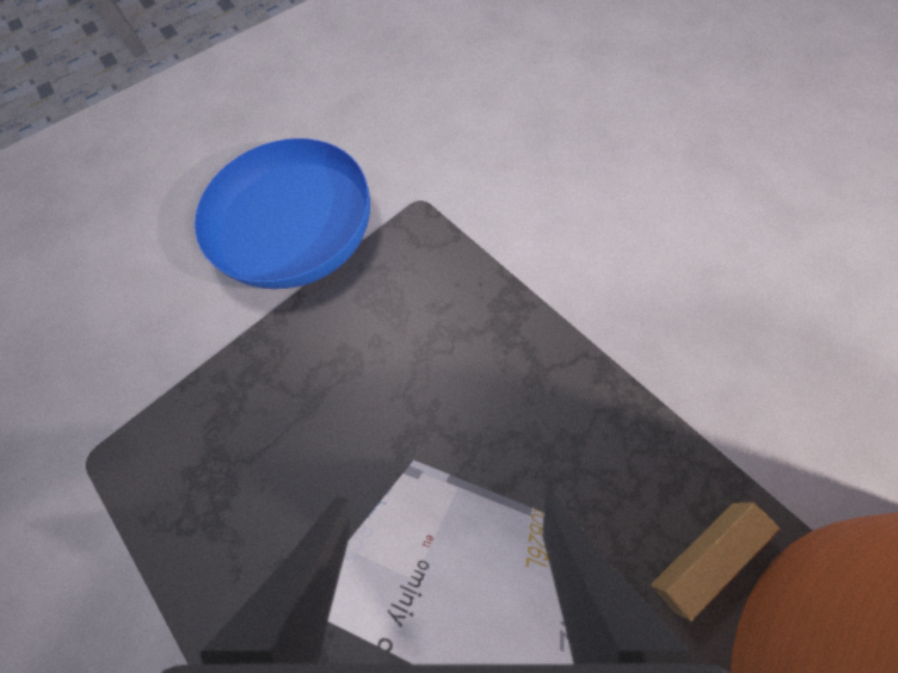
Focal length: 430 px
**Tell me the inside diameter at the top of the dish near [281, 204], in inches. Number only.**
5.7

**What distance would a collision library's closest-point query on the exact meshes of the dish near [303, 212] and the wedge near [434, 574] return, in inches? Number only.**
6.3

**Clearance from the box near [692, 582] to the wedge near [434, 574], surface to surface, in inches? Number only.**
1.8

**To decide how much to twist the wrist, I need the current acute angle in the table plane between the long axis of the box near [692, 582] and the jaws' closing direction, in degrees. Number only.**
38

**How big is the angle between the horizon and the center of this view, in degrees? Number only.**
68

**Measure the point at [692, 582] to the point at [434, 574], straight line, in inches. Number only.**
6.0

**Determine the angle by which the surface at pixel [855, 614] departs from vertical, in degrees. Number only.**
3

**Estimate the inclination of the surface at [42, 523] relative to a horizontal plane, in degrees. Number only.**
0

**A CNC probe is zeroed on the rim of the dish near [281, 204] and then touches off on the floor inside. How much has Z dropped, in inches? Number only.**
0.9

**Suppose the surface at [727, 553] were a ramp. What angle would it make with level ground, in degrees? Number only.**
0

